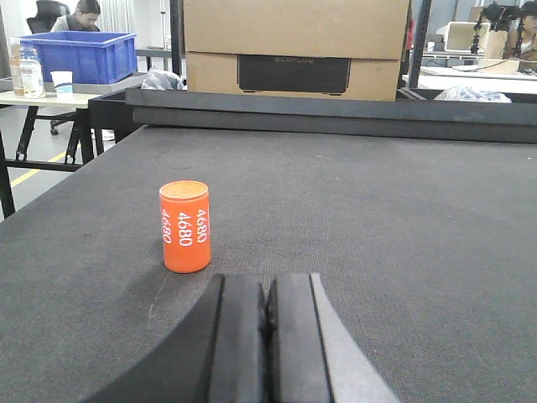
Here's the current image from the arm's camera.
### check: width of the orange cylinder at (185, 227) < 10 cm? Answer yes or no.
Yes.

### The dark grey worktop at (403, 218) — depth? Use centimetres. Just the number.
53.8

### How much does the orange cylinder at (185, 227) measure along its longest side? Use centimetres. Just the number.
9.0

